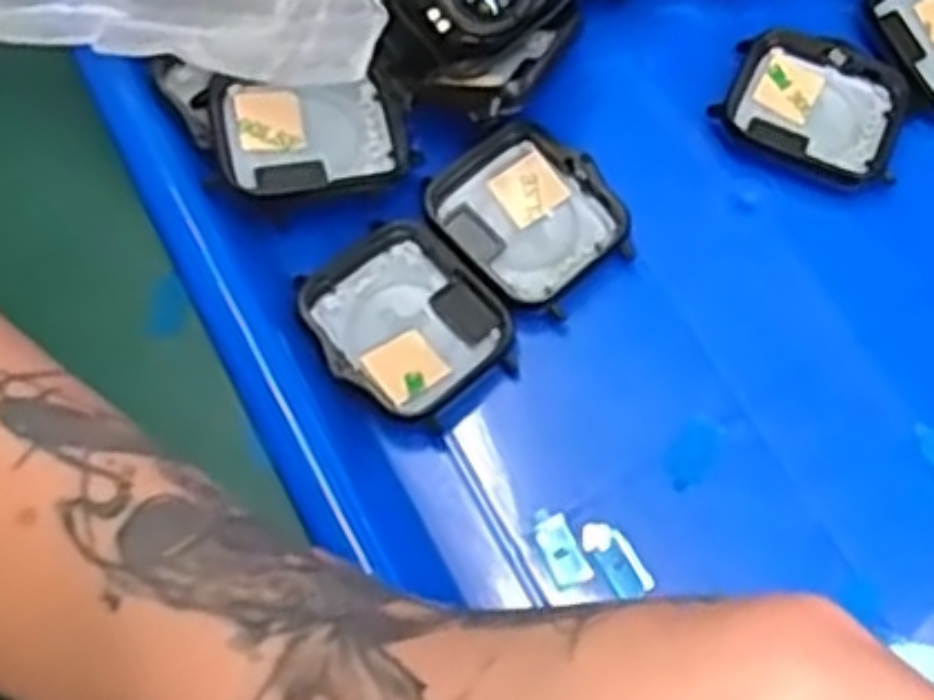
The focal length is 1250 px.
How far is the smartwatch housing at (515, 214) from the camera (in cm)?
30.5
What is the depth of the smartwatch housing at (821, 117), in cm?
32.2
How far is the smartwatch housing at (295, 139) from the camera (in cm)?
29.5
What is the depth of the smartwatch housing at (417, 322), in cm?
29.1
